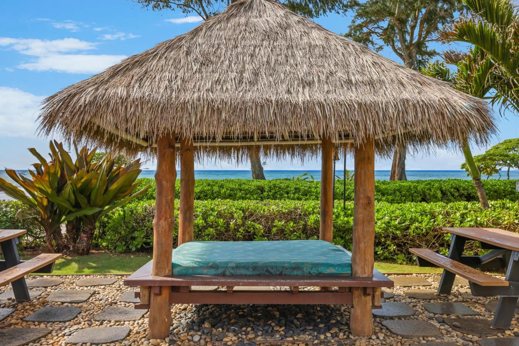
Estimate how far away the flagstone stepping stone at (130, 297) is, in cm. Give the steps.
Edge pixels: (119, 298), (139, 300)
Actual size ≈ 22.8 cm
Size in pixels = √((139 − 119)² + (300 − 298)²) = 20 px
Focal length ≈ 390 px
Distance = focal length × actual size / size in pixels = 390 × 22.8 / 20 = 444.6 cm
